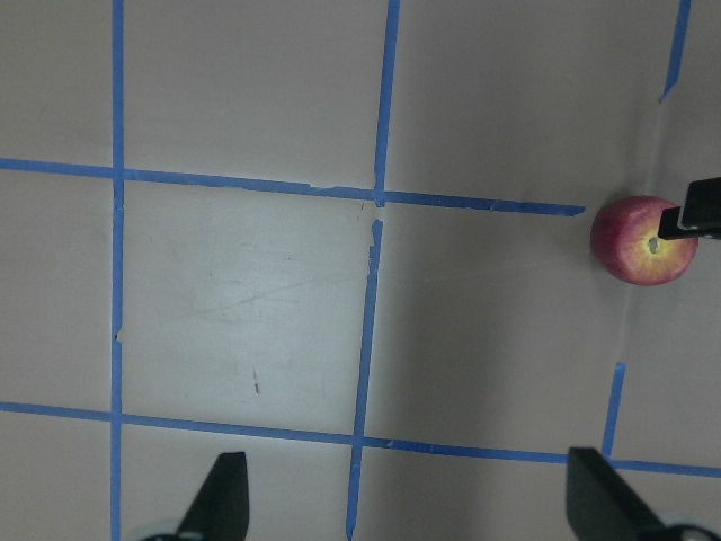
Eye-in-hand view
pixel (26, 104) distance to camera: 0.469m
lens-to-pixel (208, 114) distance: 0.465m
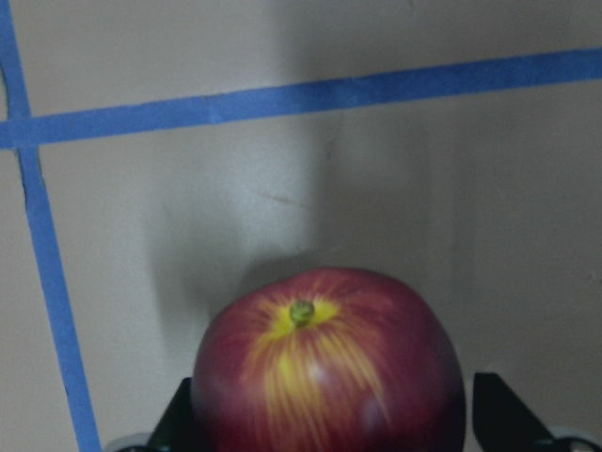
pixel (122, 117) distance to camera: 0.154m
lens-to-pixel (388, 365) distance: 0.118m
